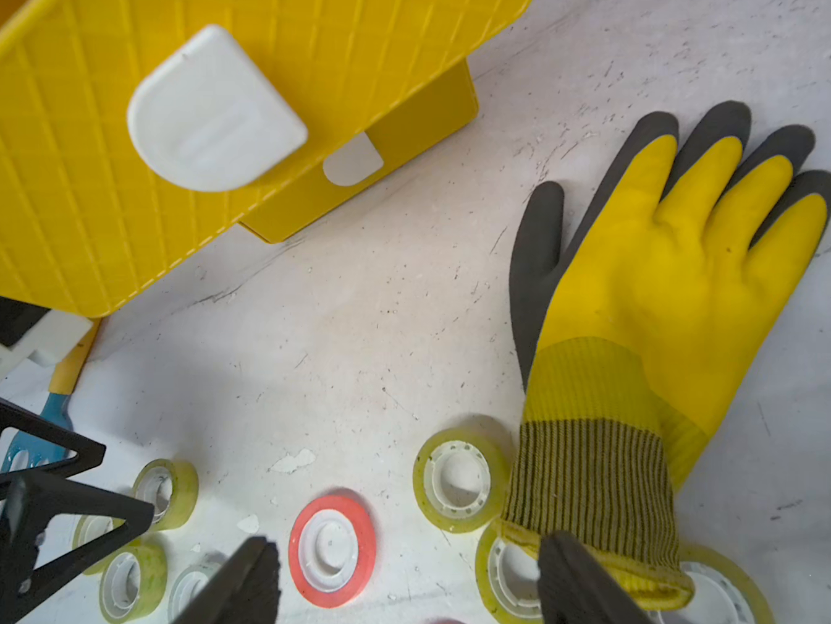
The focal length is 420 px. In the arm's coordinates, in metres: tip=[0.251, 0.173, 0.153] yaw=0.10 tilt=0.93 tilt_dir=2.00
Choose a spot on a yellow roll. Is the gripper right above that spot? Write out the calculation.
Yellow roll: at (165, 485)
Where the gripper would land: (489, 535)
Offset right in the image ≈ -0.243 m
Offset up in the image ≈ 0.020 m
Image right, in the arm's axes = (cos(yaw), sin(yaw)) = (cos(0.10), sin(0.10)) = (0.995, 0.100)
Image up, in the arm's axes = (-sin(yaw), cos(yaw)) = (-0.100, 0.995)
Move = offset right × image right + offset up × image up = -0.243 × (0.995, 0.100) + 0.020 × (-0.100, 0.995) = (-0.244, -0.004) m
Target = tip + move = (0.251, 0.173) + (-0.244, -0.004) = (0.007, 0.169) m
Distance to move = √((-0.244)² + (-0.004)²) = 0.244 m
Lined up (within 0.02 m)? 0.244 ≥ 0.02, so no
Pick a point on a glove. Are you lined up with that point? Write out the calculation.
Glove: at (643, 313)
Where the gripper would land: (489, 535)
Offset right in the image ≈ 0.072 m
Offset up in the image ≈ 0.087 m
Image right, in the arm's axes = (cos(yaw), sin(yaw)) = (cos(0.10), sin(0.10)) = (0.995, 0.100)
Image up, in the arm's axes = (-sin(yaw), cos(yaw)) = (-0.100, 0.995)
Move = offset right × image right + offset up × image up = 0.072 × (0.995, 0.100) + 0.087 × (-0.100, 0.995) = (0.063, 0.094) m
Target = tip + move = (0.251, 0.173) + (0.063, 0.094) = (0.314, 0.267) m
Distance to move = √(0.063² + 0.094²) = 0.113 m
Lined up (within 0.02 m)? 0.113 ≥ 0.02, so no
